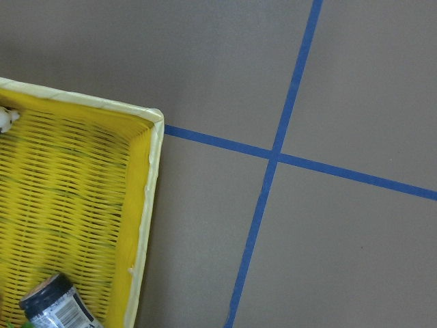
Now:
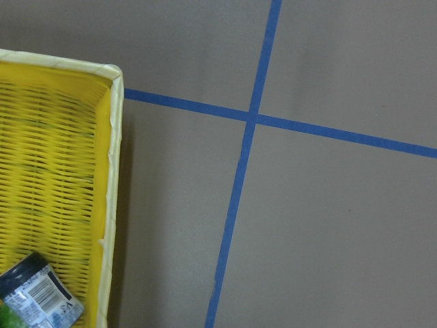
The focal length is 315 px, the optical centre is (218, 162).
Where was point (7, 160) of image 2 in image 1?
[40, 184]
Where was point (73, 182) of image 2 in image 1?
[102, 208]
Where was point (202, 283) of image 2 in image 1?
[217, 309]
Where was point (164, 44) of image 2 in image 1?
[197, 84]
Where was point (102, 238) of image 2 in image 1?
[131, 267]
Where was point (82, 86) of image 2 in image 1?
[122, 123]
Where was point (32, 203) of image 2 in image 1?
[60, 226]
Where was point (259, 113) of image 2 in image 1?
[282, 152]
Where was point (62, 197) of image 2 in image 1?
[90, 222]
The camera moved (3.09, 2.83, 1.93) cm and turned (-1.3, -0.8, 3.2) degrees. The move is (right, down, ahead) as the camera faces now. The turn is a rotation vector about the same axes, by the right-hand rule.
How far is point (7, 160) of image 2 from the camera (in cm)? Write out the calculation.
In image 1: (40, 184)
Lens distortion: small
With the camera's turn undone = (40, 184) rotated by (1.3, 0.8, -3.2) degrees = (47, 186)
Parallax in x = 47 - 7 = 40 px
Pixels from centre = 47 - 218 = -171 px
Depth = (focal length × move right - pixels from centre × move ahead) / parallax = (315 × 3.09 - (-171) × 1.93) / 40 = (973.35 - (-330.03)) / 40 = 1303.38 / 40 = 32.6 cm
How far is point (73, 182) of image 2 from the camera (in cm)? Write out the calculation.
In image 1: (102, 208)
Lens distortion: small
With the camera's turn undone = (102, 208) rotated by (1.3, 0.8, -3.2) degrees = (110, 207)
Parallax in x = 110 - 73 = 37 px
Pixels from centre = 110 - 218 = -108 px
Depth = (focal length × move right - pixels from centre × move ahead) / parallax = (315 × 3.09 - (-108) × 1.93) / 37 = (973.35 - (-208.44)) / 37 = 1181.79 / 37 = 31.9 cm
